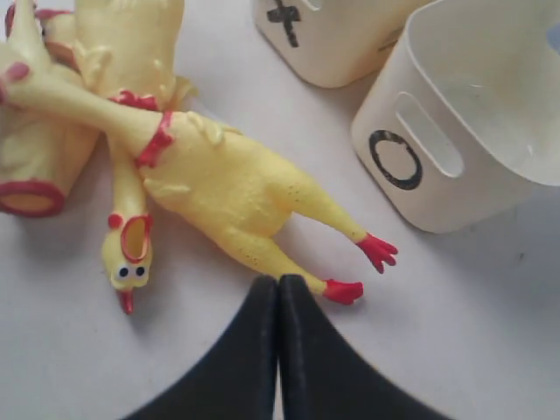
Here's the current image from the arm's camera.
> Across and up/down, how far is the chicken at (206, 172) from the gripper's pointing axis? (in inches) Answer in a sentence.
Aligning the claw with the chicken at (206, 172) in the gripper's own frame takes 2.0 in left and 1.1 in down.
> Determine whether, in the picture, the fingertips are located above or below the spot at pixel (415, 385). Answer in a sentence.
The fingertips appear above the spot at pixel (415, 385) in the picture.
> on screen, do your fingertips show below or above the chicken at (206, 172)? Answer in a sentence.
The fingertips appear below the chicken at (206, 172) in the camera image.
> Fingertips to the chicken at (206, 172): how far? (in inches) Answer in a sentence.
The distance separating the chicken at (206, 172) from the fingertips is 8.4 in.
